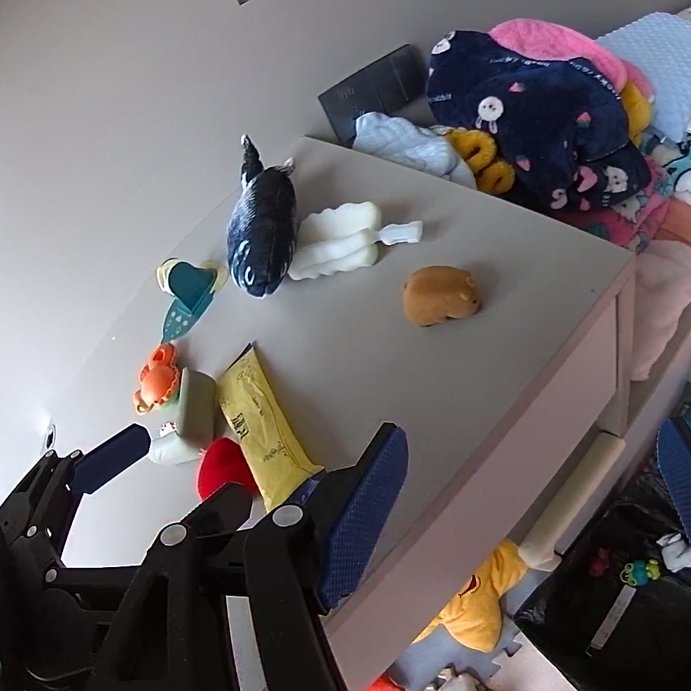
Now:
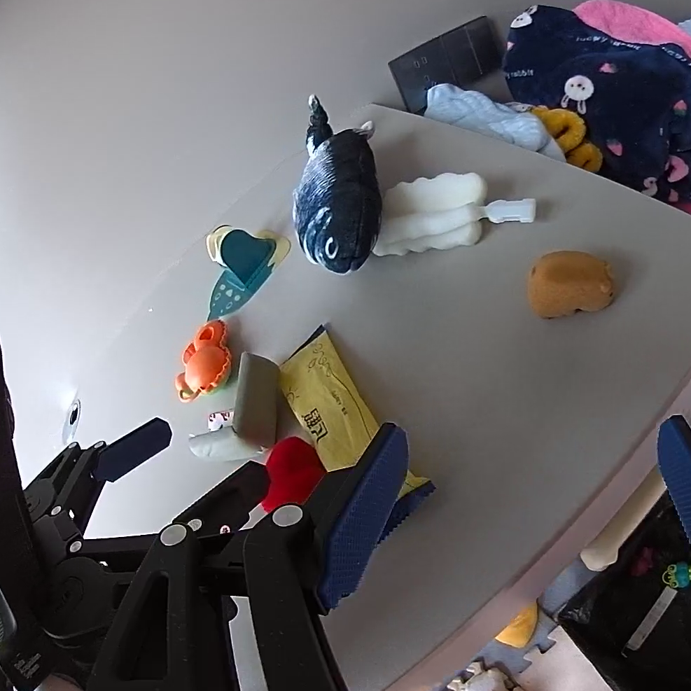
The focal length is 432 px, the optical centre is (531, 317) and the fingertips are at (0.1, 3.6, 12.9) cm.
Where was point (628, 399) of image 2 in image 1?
[490, 395]
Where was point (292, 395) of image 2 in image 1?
[224, 403]
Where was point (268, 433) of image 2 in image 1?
[207, 437]
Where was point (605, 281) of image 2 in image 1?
[465, 291]
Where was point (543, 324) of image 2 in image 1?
[422, 331]
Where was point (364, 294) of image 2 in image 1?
[284, 314]
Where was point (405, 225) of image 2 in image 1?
[314, 251]
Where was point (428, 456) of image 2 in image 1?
[328, 449]
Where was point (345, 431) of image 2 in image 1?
[261, 429]
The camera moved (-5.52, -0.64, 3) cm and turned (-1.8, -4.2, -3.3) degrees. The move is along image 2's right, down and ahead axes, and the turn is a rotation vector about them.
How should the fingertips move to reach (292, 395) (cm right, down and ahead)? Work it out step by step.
Match in image 1: (224, 403)
Lens distortion: too large to triangulate
Estimated depth ~ 22.8 cm
Right of the camera ~ -14.4 cm
Down from the camera ~ 4.7 cm
From the fingertips = (right, down, depth) - fingertips = (-14.4, 4.7, 22.8) - (0.1, 3.6, 12.9) = (-14.5, 1.1, 9.9) cm
Between the fingers? no
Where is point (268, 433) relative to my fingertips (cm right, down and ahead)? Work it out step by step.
Match in image 1: (207, 437)
Lens distortion: too large to triangulate
Estimated depth ~ 21.2 cm
Right of the camera ~ -15.4 cm
Down from the camera ~ 6.8 cm
From the fingertips = (right, down, depth) - fingertips = (-15.4, 6.8, 21.2) - (0.1, 3.6, 12.9) = (-15.5, 3.2, 8.3) cm
Between the fingers? no
